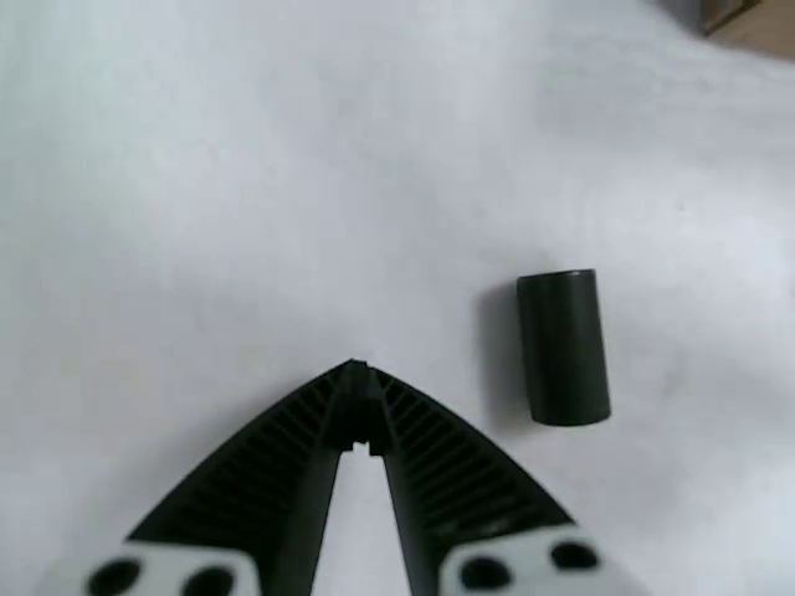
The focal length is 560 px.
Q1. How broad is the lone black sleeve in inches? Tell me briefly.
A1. The lone black sleeve is approximately 0.7 inches in width.

